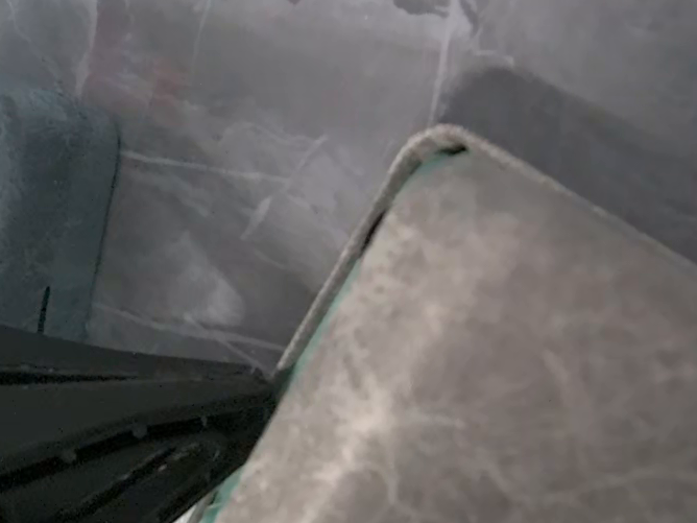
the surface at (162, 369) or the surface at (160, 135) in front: the surface at (162, 369)
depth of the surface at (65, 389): 0.109 meters
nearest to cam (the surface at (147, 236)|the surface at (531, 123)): the surface at (531, 123)
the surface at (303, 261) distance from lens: 0.158 meters
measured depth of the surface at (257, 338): 0.162 meters
